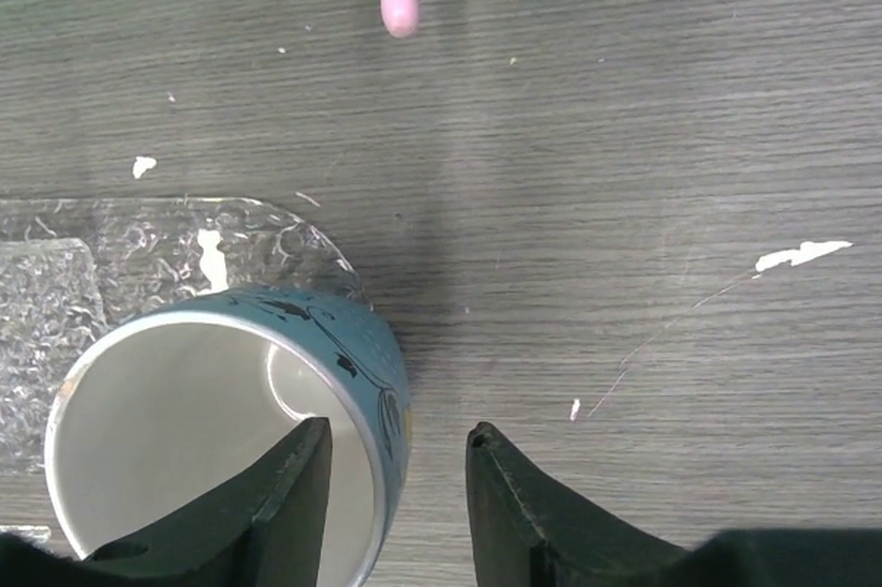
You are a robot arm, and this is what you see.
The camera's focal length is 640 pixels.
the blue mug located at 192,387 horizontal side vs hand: Left
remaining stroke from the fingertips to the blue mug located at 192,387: 3.6 cm
